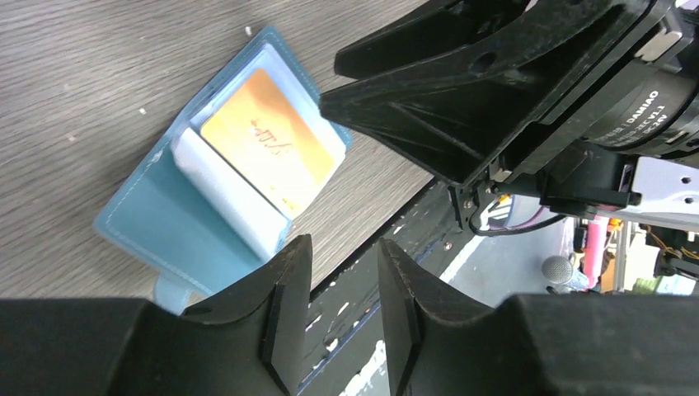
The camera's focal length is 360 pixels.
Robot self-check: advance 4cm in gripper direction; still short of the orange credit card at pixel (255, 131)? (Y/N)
Y.
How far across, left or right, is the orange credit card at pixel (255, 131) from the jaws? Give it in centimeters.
Left by 5.4cm.
